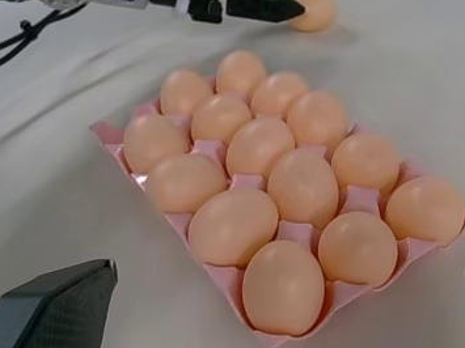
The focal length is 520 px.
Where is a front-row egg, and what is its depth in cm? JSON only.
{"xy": [356, 247], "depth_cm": 25.4}
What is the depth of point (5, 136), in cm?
41.6
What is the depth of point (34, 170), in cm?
38.2
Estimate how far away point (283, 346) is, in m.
0.264
